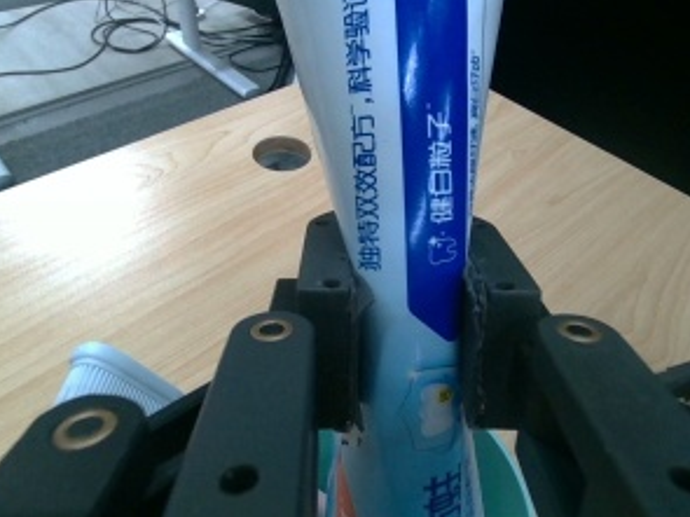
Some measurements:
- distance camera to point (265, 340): 75 millimeters
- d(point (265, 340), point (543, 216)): 375 millimeters
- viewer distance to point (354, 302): 83 millimeters
